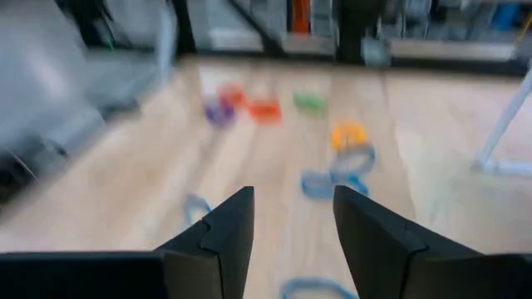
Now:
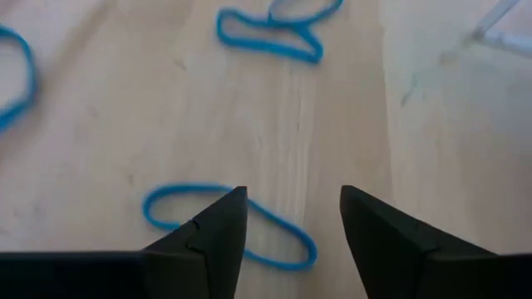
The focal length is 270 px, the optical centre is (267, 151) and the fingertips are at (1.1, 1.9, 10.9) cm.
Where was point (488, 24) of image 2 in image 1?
[482, 158]
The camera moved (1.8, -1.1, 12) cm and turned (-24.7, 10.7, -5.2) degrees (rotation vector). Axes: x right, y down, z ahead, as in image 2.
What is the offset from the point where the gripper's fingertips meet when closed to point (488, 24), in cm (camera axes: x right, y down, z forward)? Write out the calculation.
Match in image 1: (482, 158)
Lens distortion: small
Corrected for the turn = (482, 158) rotated by (24.7, -10.7, 5.2) degrees = (424, 59)
Parallax in x = 424 - 488 = -64 px
Pixels from centre = 424 - 267 = 157 px
Depth = (focal length · move right - pixels from centre · move ahead) / parallax = (270 · 1.8 - 157 · 12) / (-64) = (486 - 1884) / (-64) = -1398 / (-64) = 21.8 cm
Right of the camera ≈ 18.0 cm
Down from the camera ≈ -10.3 cm
From the fingertips = (right, down, depth) - fingertips = (18.0, -10.3, 21.8) - (1.1, 1.9, 10.9) = (16.9, -12.2, 10.9) cm
Would closing now pinch that exact spot? no
